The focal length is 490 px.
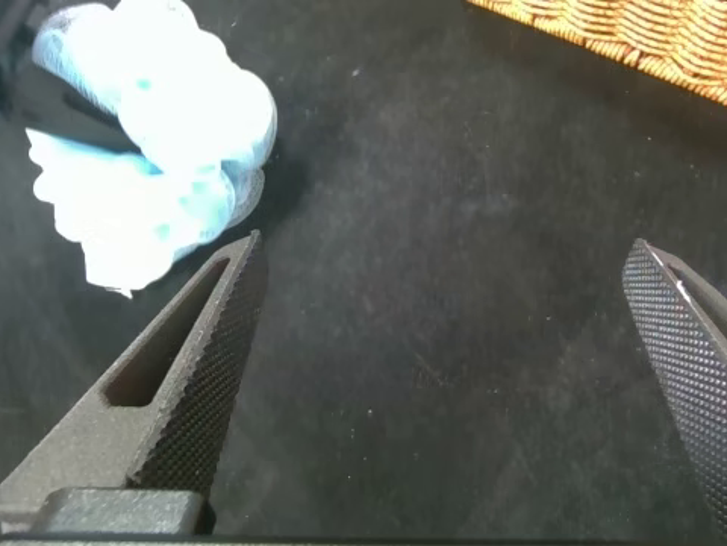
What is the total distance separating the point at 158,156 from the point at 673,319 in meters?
0.231

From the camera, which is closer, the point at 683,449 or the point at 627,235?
the point at 683,449

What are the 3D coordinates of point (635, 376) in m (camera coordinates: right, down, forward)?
(0.114, 0.044, 0.196)

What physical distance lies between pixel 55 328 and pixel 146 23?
0.654 feet

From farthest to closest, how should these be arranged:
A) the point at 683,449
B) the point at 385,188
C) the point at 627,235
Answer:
the point at 385,188, the point at 627,235, the point at 683,449

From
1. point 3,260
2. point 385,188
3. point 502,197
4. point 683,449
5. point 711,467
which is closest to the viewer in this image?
point 711,467

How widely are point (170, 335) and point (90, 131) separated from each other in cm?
20.4

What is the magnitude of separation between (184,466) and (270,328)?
19.0 cm

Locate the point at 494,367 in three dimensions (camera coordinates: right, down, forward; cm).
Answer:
(6.0, 4.3, 21.9)

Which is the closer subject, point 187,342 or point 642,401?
point 187,342

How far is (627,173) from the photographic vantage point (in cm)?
22.2

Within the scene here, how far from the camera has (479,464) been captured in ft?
0.688

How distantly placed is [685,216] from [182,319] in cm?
21.1

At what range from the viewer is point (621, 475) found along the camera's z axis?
18.7 centimetres

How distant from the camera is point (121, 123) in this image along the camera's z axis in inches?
9.88

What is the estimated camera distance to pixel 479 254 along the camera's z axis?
0.238 m

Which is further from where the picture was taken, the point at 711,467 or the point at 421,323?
the point at 421,323

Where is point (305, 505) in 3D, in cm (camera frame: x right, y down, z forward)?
(-2.7, 11.0, 23.5)

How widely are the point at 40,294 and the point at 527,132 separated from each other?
326mm

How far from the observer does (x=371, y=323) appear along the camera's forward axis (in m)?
0.249

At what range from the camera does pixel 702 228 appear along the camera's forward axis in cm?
20.2

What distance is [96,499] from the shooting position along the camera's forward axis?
2.57 inches

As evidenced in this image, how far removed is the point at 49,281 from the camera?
346 mm
